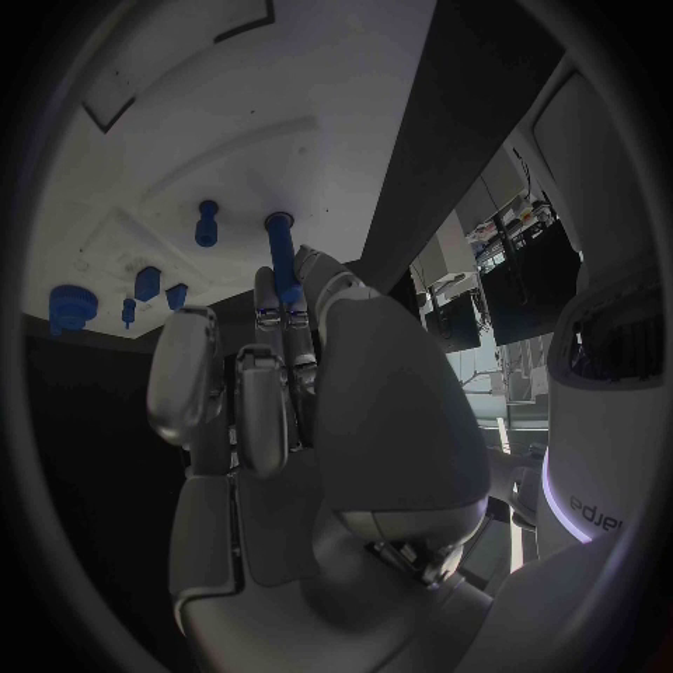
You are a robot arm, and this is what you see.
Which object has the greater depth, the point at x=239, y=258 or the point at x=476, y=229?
point at x=476, y=229
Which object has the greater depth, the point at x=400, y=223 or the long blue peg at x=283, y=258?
point at x=400, y=223
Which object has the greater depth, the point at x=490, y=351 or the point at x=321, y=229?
point at x=490, y=351
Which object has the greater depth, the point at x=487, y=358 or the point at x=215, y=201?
point at x=487, y=358
